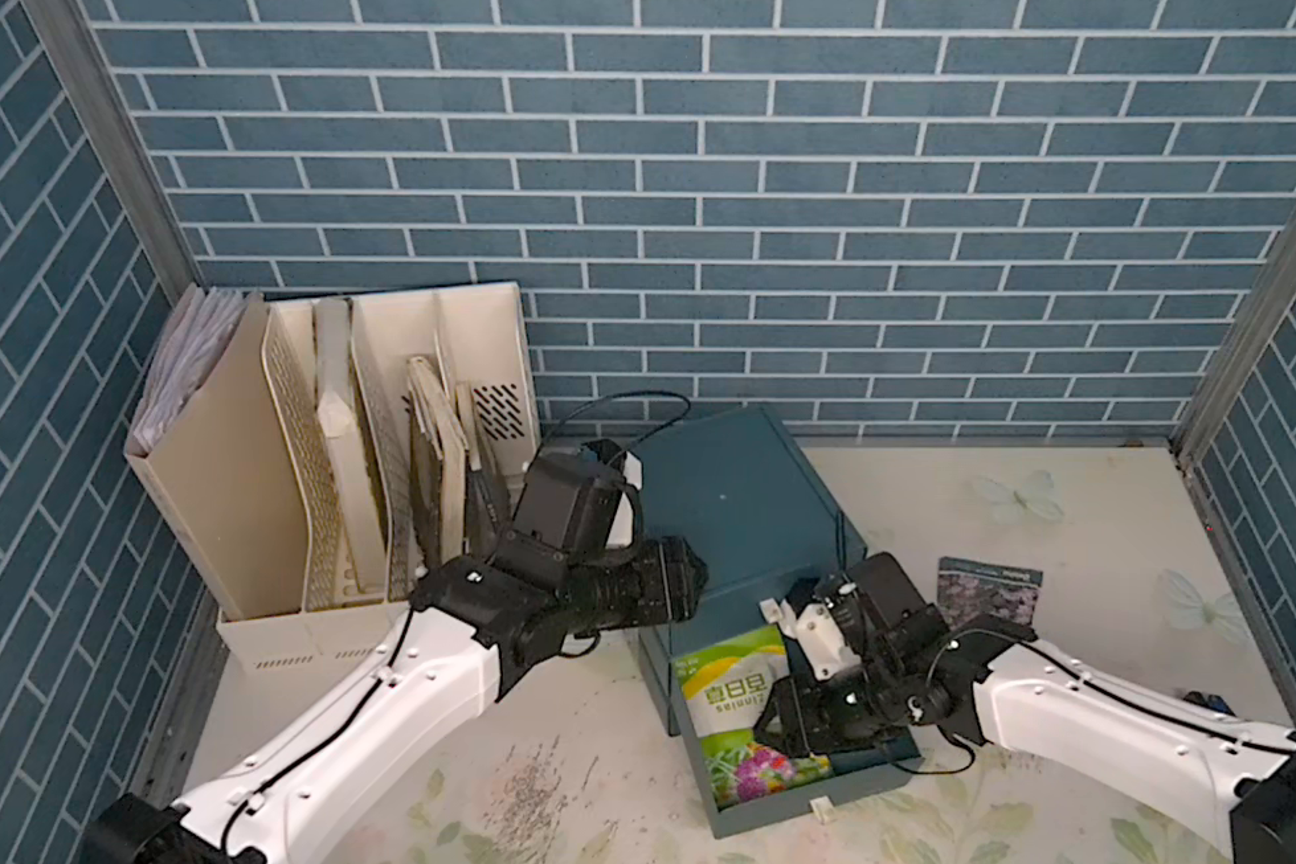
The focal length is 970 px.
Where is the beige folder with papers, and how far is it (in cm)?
(212, 425), 84.7 cm
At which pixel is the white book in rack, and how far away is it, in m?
(339, 408), 0.889 m
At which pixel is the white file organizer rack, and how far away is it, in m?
(418, 414), 0.971 m
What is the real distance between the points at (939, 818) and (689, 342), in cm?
59.8
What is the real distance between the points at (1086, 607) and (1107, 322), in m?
0.34
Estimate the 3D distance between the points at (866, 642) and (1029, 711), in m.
0.15
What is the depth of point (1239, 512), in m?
1.19
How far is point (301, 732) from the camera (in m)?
0.49
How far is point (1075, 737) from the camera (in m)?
0.57
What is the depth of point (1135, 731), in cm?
54.7
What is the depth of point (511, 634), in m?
0.57
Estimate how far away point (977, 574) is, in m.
1.10
